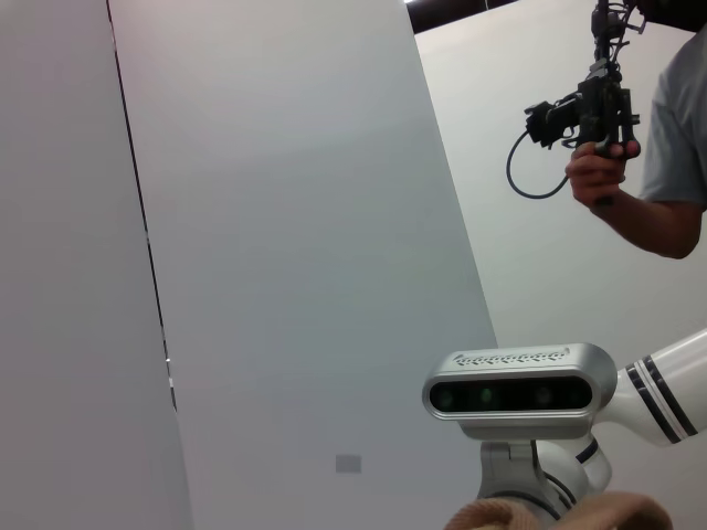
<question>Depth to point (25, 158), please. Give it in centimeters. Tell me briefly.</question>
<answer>Measured from the camera, point (25, 158) is 73.0 cm away.</answer>
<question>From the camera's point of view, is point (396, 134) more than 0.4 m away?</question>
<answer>yes</answer>
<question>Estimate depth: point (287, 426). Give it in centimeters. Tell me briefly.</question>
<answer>The camera sees point (287, 426) at a depth of 84.2 cm.</answer>
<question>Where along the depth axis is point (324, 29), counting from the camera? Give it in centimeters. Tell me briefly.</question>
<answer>The distance between the lens and point (324, 29) is 90.7 cm.</answer>
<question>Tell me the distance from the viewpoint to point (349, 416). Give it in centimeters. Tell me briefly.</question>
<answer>From where the picture was taken, point (349, 416) is about 83.0 cm away.</answer>
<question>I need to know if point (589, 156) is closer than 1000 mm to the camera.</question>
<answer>yes</answer>
